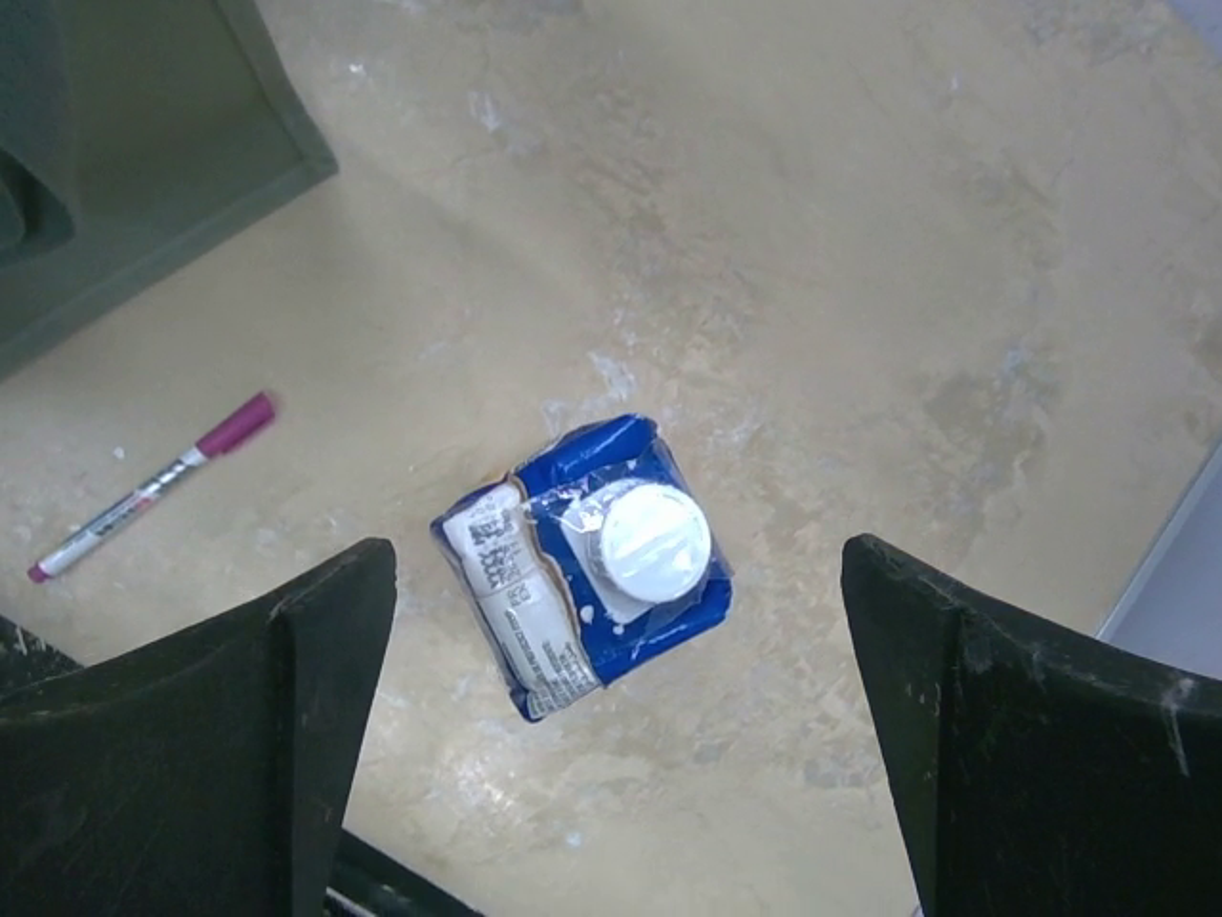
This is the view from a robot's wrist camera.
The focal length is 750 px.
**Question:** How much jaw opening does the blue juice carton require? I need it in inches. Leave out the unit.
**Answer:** 2.4

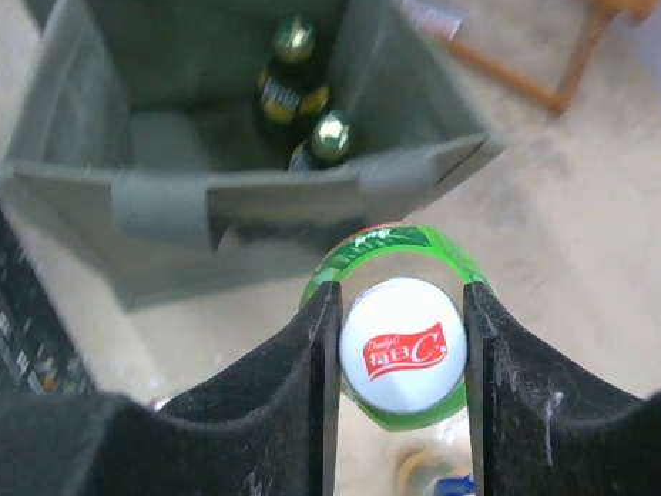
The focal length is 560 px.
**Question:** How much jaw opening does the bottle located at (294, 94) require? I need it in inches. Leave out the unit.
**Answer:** 2.3

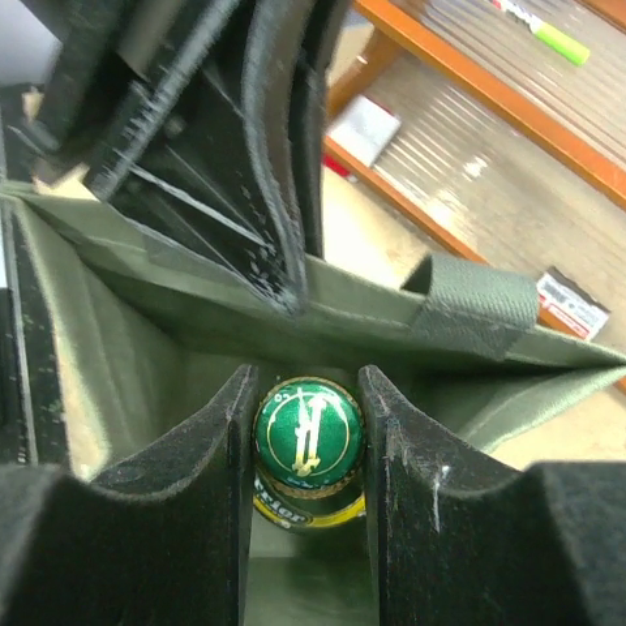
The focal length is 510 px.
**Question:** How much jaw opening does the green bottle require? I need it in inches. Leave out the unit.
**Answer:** 1.0

